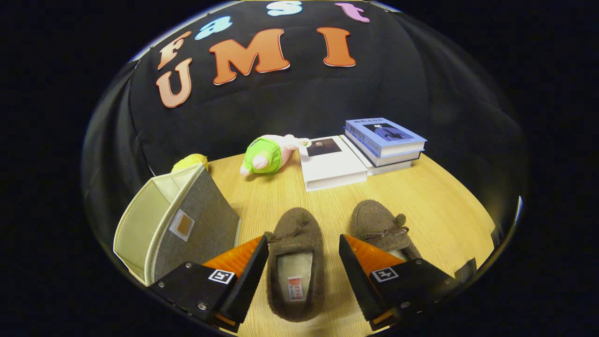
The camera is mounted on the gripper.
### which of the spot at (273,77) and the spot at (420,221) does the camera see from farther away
the spot at (273,77)

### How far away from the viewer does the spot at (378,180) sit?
357 millimetres

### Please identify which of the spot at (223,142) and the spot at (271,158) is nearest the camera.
the spot at (271,158)

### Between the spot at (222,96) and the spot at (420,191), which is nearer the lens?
the spot at (420,191)

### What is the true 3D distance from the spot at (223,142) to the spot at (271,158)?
459 millimetres

